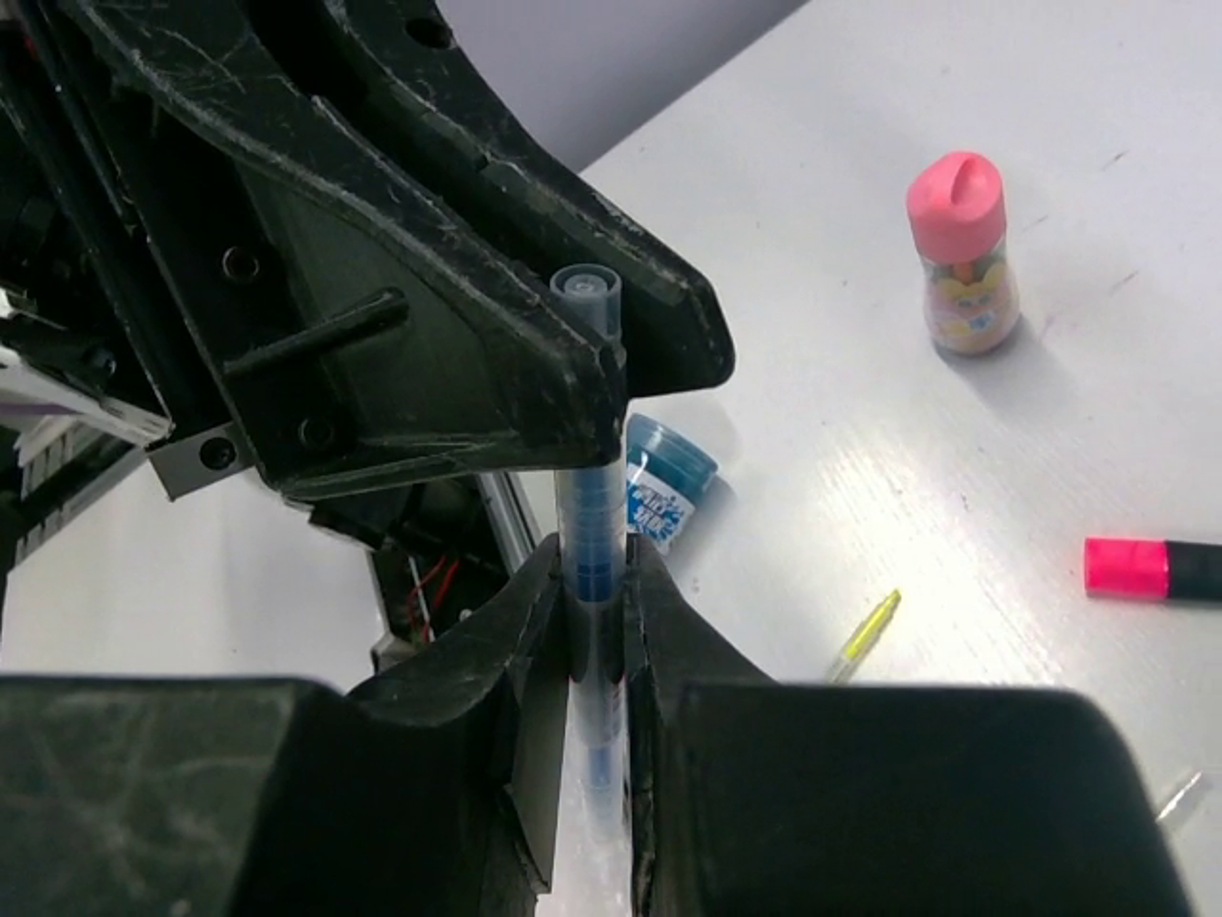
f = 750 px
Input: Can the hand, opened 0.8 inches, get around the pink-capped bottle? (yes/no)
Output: No.
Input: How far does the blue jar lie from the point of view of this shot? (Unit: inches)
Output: 17.1
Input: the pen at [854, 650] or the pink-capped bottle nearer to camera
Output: pink-capped bottle
